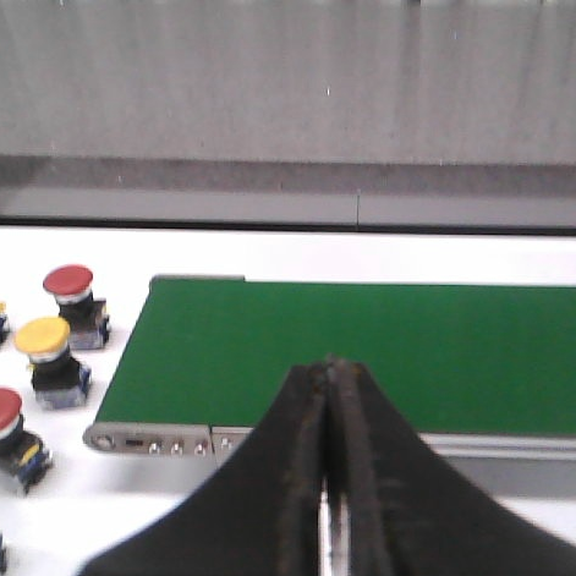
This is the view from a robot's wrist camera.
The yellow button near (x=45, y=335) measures 1.4 in across.
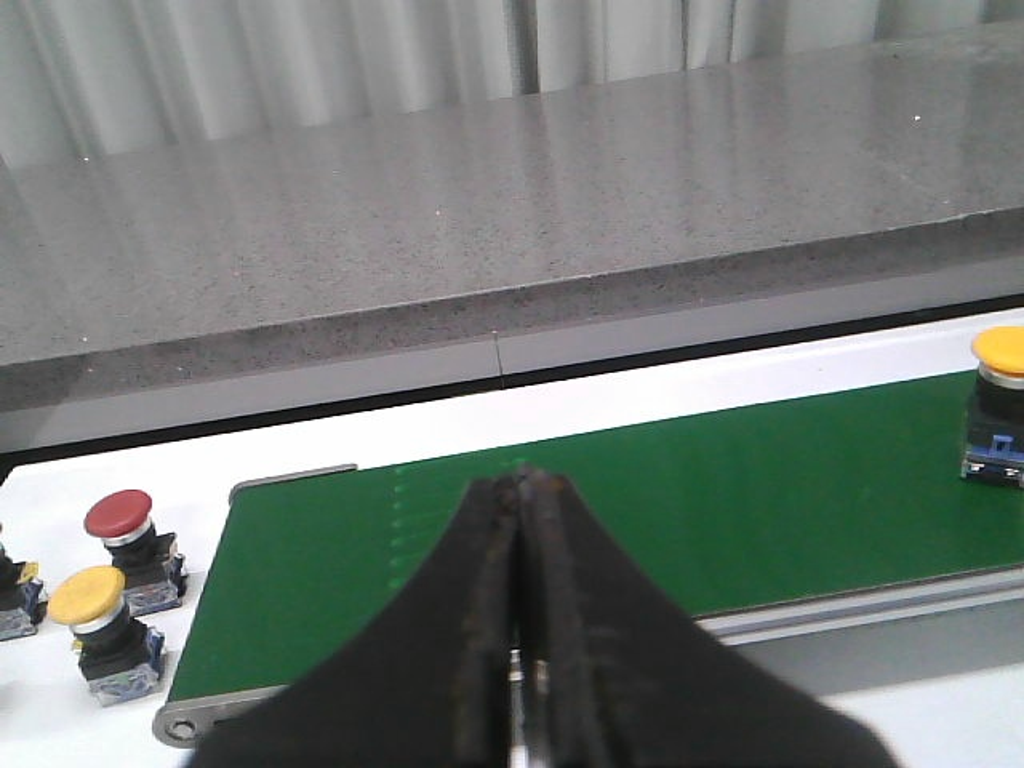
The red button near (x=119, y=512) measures 1.4 in across.
